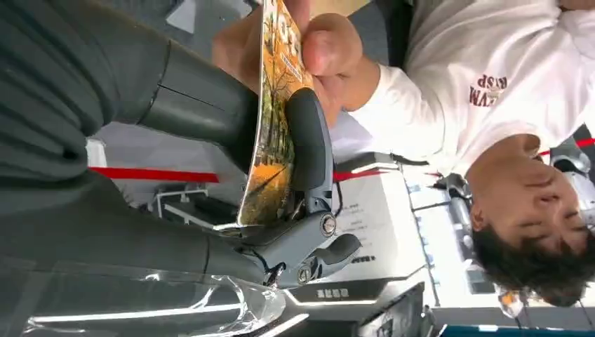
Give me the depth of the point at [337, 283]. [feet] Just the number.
17.7

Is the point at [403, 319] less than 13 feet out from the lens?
Yes

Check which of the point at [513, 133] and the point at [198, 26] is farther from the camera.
point at [198, 26]

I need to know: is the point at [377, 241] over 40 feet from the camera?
No

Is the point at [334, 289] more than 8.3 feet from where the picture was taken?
Yes

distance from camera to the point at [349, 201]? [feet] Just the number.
17.7

